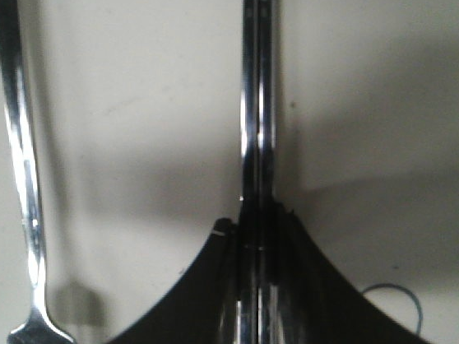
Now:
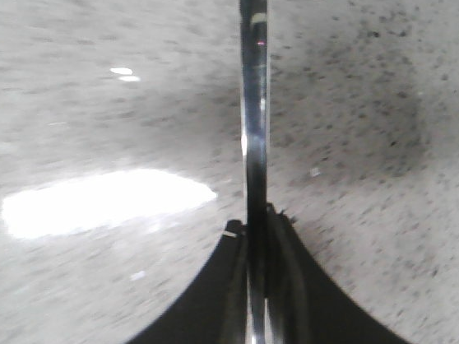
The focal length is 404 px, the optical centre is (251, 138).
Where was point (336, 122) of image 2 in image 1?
out of view
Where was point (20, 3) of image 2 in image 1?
out of view
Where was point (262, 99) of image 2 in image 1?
moved
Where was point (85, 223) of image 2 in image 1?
out of view
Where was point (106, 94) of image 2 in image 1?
out of view
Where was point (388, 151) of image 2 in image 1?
out of view
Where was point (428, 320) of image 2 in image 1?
out of view
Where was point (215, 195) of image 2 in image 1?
out of view
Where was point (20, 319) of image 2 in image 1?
out of view
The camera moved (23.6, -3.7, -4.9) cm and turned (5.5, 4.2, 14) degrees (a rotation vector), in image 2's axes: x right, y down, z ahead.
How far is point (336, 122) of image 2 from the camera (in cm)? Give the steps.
Same point in image 1: out of view, so can't triangulate
Estimated depth ≈ 17.2 cm
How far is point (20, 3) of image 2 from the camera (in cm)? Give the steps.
Same point in image 1: out of view, so can't triangulate
Estimated depth ≈ 15.8 cm
